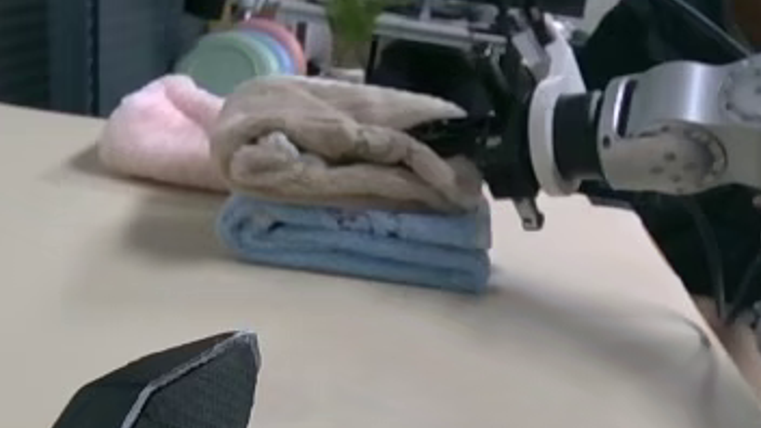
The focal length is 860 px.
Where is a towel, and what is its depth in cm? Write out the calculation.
Position in the image: (295, 141)
Edges: (212, 135), (432, 149)
Size in the image = √((432 − 212)² + (149 − 135)²) = 220 px
Real size ≈ 12.0 cm
Distance = focal length × real size / size in the image = 860 × 12.0 / 220 = 46.9 cm
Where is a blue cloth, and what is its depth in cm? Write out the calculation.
Position in the image: (416, 249)
Edges: (220, 238), (486, 250)
Size in the image = √((486 − 220)² + (250 − 238)²) = 266 px
Real size ≈ 14.7 cm
Distance = focal length × real size / size in the image = 860 × 14.7 / 266 = 47.5 cm
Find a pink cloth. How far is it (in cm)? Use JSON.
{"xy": [156, 130], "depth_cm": 58.1}
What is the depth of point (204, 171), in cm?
57.4
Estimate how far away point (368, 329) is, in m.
0.415
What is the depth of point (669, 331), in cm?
47.1
